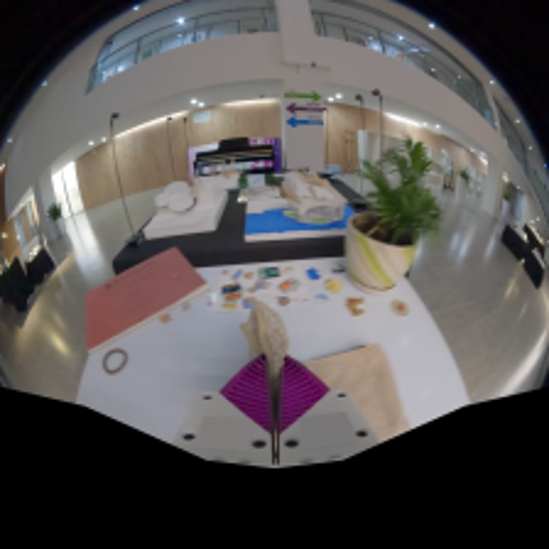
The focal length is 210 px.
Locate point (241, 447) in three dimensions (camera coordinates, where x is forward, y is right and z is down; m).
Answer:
(0.062, -0.013, 0.068)

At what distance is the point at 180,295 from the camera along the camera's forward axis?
484mm

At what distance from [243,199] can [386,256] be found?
882 millimetres

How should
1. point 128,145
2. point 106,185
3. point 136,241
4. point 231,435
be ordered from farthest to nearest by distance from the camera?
point 106,185, point 128,145, point 136,241, point 231,435

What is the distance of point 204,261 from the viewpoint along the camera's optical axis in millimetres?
721

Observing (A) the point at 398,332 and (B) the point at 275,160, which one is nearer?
(A) the point at 398,332

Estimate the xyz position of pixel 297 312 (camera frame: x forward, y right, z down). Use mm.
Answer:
(448, 49, 82)

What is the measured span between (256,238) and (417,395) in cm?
65.5

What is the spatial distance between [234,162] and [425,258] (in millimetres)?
3175

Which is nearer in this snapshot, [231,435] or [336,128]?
[231,435]

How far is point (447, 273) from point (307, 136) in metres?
2.77

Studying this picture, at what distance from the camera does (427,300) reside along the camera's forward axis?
1.56 meters

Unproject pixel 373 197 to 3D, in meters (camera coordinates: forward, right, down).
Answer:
(0.374, 0.196, -0.151)

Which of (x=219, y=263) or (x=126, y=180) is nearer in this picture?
(x=219, y=263)

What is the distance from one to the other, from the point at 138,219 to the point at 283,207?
342.8 centimetres

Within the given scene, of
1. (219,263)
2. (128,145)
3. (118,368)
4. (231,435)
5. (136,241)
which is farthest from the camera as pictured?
(128,145)

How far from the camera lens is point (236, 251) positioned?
0.71 meters

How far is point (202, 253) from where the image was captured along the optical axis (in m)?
0.71

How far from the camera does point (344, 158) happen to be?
4.90 meters

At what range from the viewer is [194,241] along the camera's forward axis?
768 millimetres

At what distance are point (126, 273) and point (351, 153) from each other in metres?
5.90

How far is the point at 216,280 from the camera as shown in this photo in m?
0.54

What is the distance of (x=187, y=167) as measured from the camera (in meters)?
4.69
